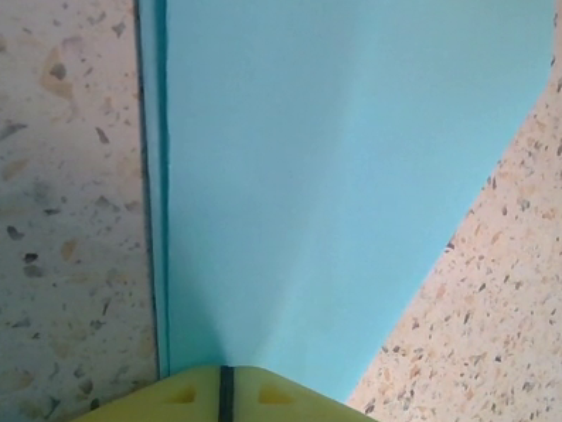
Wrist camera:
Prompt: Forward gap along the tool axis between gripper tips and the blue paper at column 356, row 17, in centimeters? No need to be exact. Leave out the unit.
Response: 3

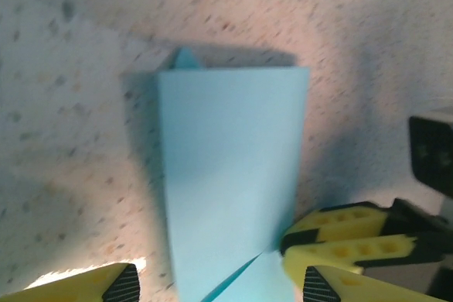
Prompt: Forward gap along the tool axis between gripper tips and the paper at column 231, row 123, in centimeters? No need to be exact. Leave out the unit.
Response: 6

